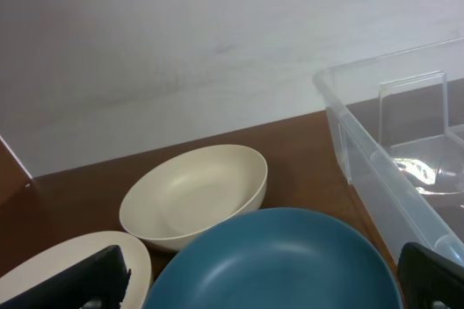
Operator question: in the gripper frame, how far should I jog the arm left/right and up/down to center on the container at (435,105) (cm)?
24.6 to the right and 4.0 down
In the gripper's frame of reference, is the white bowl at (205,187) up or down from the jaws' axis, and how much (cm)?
16.7 down
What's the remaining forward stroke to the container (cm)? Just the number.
33.5
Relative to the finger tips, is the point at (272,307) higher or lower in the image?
lower
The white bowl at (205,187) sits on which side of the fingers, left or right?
left
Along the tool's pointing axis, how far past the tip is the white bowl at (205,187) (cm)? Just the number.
31.4
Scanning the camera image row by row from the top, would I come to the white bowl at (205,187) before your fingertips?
yes
